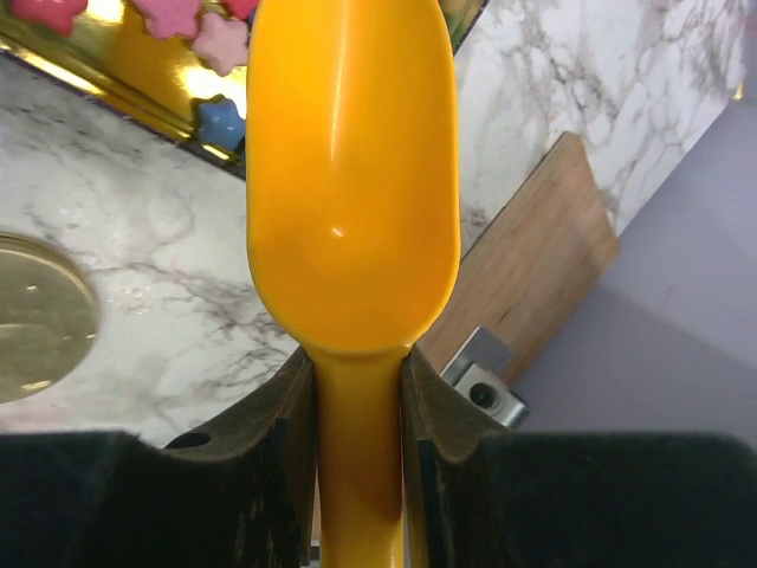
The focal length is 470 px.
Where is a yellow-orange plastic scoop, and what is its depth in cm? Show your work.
Position in the image: (353, 230)
Endpoints: (256, 285), (453, 281)
Apparent size = √((453 − 256)² + (285 − 281)²) = 197 px
Real size ≈ 5.4 cm
Distance from the camera = focal length × real size ÷ apparent size = 470 × 5.4 ÷ 197 = 12.9 cm
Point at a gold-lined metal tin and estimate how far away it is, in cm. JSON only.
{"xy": [49, 301], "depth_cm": 20.7}
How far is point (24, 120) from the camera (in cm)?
17.9
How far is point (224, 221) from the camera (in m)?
0.249
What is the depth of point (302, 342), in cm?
12.2
